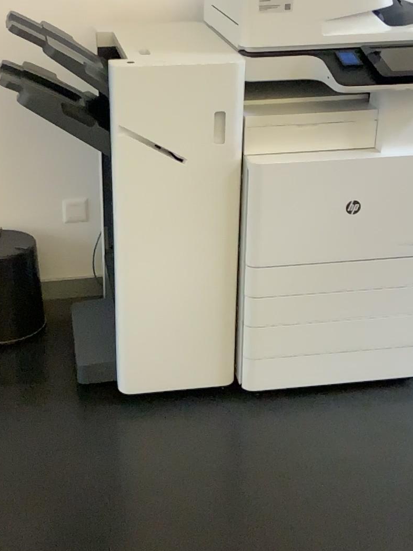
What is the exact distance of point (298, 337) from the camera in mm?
2462

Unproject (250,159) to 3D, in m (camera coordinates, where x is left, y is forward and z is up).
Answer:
(-0.12, 2.19, 0.30)

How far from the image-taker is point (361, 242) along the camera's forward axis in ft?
7.72

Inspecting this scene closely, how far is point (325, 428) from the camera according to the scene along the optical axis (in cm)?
242

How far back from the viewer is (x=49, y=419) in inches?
95.2

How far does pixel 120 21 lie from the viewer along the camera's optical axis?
2669 millimetres

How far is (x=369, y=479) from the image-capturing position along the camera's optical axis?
2227 mm

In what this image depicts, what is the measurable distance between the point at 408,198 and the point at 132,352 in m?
0.88

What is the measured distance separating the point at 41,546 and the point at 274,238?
0.97 m

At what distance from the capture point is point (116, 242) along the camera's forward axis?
2.25 meters

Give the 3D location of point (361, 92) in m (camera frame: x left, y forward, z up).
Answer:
(-0.42, 2.26, 0.50)

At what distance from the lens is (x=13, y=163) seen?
9.26 ft

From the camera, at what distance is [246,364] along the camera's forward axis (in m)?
2.49

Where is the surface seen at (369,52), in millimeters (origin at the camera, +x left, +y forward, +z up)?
(-432, 2209, 590)

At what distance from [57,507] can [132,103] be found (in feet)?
3.33
